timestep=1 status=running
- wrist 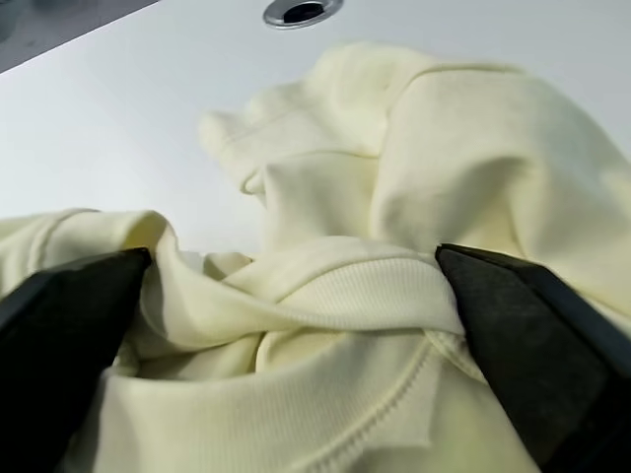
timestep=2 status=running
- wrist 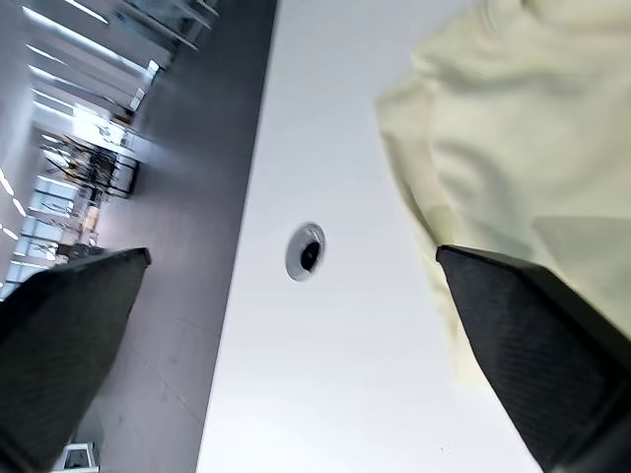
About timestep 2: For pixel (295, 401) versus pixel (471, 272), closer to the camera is pixel (471, 272).
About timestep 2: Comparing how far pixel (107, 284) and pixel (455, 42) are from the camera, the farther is pixel (455, 42).
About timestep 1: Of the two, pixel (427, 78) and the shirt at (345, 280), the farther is pixel (427, 78).
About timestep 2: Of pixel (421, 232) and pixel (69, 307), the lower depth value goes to pixel (69, 307).
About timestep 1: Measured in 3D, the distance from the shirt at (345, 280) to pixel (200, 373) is 4.5 cm.
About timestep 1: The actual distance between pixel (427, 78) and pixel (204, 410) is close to 11.7 cm.
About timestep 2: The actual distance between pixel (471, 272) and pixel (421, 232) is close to 16.6 cm.
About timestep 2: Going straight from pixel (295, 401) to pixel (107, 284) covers 25.7 cm.
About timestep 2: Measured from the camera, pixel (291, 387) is 29.9 cm away.
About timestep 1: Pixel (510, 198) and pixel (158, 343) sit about 11.2 cm from each other.
